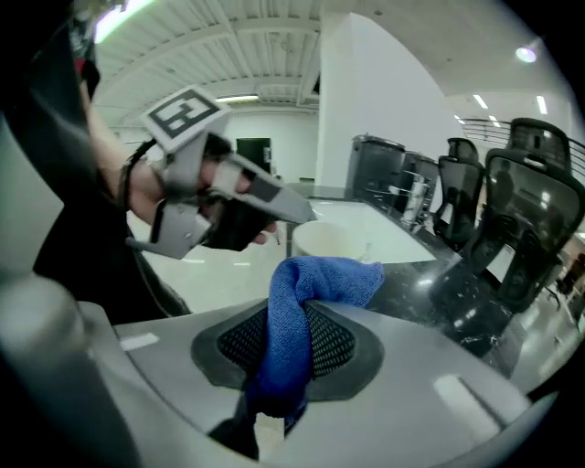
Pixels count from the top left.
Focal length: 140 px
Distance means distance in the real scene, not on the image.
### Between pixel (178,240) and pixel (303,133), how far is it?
Looks like 444.7 cm.

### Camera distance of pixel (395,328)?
Its depth is about 5.1 cm.

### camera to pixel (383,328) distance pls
5.4 cm from the camera.

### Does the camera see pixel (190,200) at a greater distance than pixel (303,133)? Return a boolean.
False

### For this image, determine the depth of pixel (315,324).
Looks like 8.3 cm.

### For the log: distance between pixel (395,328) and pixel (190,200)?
Straight line: 15.3 cm.

